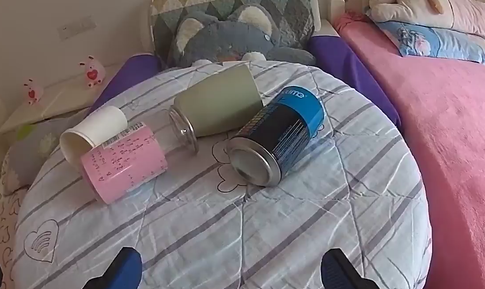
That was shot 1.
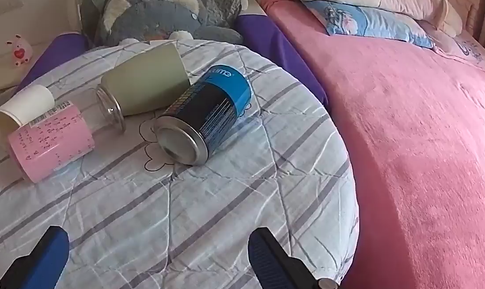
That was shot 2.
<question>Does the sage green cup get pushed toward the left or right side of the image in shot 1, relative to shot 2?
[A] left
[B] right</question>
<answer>[B]</answer>
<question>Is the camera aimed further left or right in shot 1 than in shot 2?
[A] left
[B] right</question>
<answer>[A]</answer>
